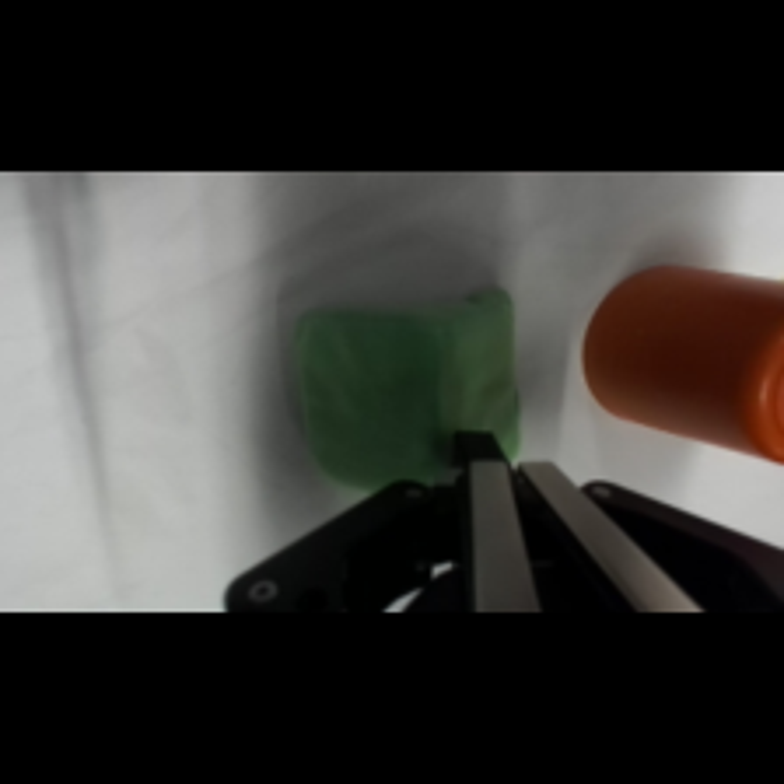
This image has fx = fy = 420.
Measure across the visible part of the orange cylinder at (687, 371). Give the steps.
True size ≈ 6.9 cm
Endpoints: (677, 432), (704, 270)
Size in pixels = sqrt((704 - 677)^2 + (432 - 270)^2) = 164 px
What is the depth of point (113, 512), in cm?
20.1
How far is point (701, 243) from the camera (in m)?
0.204
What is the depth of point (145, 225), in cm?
17.5
